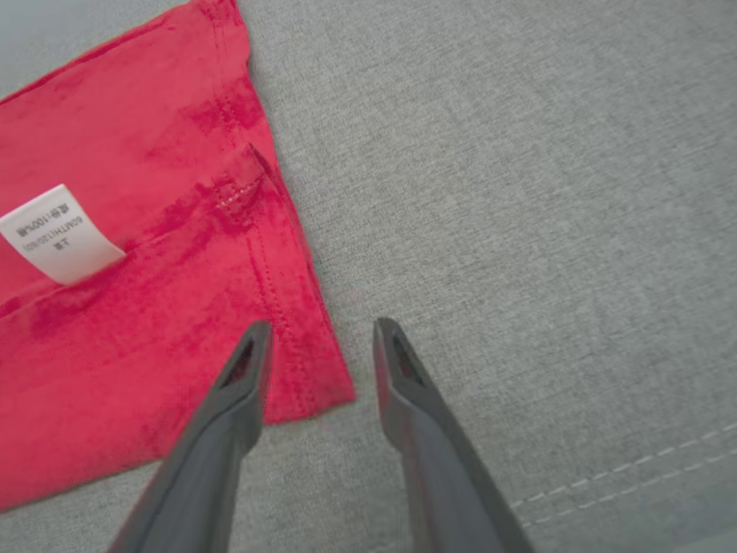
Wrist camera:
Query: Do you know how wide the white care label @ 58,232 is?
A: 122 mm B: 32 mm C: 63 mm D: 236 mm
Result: B: 32 mm
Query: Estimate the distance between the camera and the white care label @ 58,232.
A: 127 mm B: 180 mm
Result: A: 127 mm
